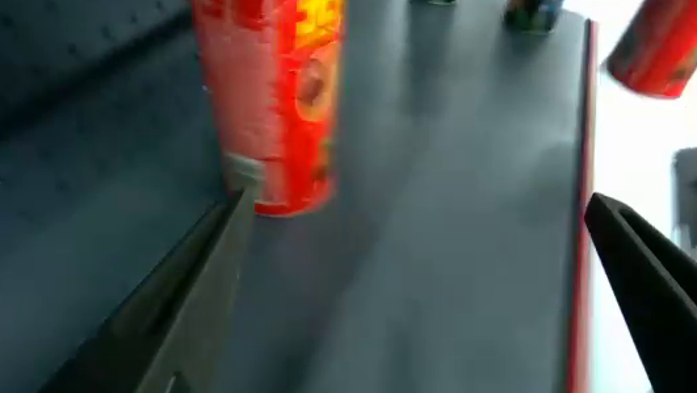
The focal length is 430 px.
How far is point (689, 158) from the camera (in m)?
0.500
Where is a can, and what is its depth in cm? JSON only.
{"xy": [267, 21], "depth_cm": 17.5}
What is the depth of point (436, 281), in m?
0.253
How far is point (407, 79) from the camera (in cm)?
40.2
